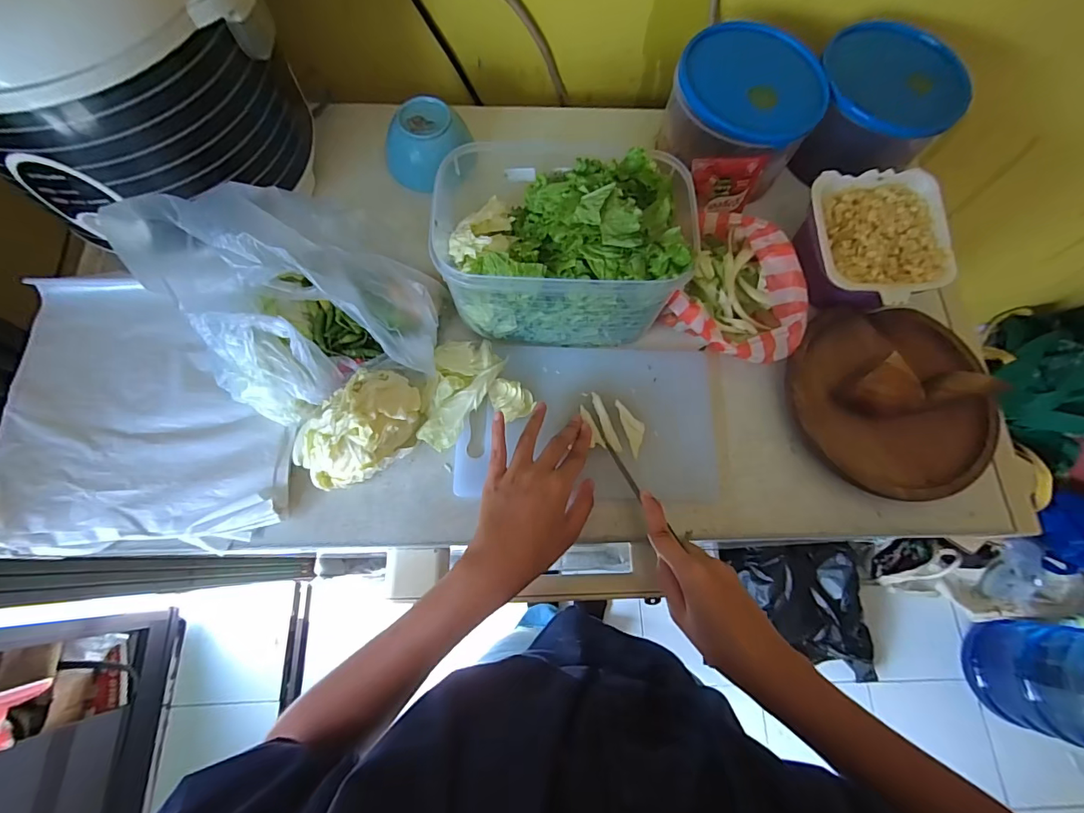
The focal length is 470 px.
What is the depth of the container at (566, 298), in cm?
42.4
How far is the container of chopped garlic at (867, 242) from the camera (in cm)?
47.1
